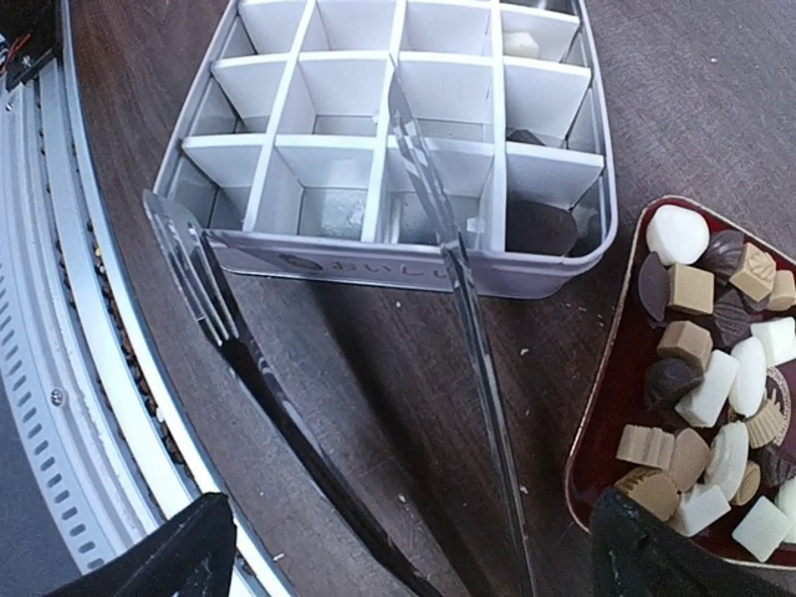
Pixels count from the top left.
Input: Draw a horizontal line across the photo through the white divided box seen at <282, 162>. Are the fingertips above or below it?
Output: below
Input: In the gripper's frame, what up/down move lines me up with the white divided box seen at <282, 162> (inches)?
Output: up 2.8 inches
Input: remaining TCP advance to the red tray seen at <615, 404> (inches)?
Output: 3.0 inches
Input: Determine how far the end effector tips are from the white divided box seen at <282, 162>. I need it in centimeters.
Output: 14.5 centimeters
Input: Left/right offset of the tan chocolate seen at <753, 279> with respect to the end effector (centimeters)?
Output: right 16.8 centimeters
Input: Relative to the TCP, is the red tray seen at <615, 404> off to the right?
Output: yes
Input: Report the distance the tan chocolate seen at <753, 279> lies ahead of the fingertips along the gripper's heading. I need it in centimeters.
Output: 8.5 centimeters
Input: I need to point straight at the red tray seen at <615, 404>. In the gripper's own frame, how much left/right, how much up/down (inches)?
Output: right 3.8 inches, down 1.2 inches
